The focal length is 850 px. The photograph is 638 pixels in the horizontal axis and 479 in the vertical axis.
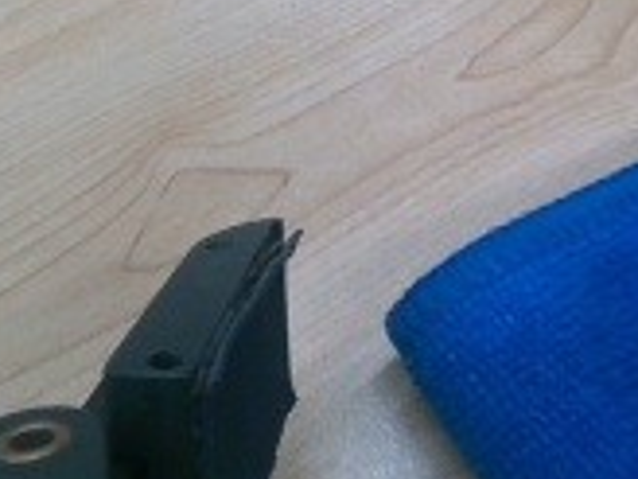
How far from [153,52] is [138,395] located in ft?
0.338

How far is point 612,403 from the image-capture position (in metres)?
0.096

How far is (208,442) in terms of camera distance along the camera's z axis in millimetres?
73

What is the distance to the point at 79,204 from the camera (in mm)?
147

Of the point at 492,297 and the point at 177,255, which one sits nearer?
the point at 492,297

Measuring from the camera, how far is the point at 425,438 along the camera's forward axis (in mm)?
125

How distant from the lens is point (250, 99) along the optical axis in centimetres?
15.6

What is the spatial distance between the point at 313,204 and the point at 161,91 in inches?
1.46

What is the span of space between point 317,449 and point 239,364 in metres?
0.049

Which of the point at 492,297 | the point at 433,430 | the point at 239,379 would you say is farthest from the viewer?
the point at 433,430

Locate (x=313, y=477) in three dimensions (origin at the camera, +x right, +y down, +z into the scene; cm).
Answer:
(-0.1, 3.4, 12.3)

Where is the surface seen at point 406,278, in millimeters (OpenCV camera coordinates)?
(15, 6, 138)

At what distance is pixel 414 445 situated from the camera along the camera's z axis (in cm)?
12.5

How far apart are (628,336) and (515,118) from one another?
5.8cm

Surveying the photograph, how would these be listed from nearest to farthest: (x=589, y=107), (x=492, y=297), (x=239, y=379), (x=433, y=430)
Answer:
(x=239, y=379) → (x=492, y=297) → (x=433, y=430) → (x=589, y=107)

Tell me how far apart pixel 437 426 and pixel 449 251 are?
0.097 feet

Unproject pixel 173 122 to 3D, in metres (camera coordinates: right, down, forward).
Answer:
(-0.025, -0.021, 0.154)

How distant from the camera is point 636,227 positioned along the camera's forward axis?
0.387 ft

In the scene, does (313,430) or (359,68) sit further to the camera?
(359,68)

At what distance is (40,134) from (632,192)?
10.1cm

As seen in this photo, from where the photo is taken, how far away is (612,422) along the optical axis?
95 mm

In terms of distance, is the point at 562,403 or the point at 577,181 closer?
the point at 562,403

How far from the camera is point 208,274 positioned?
0.293 ft
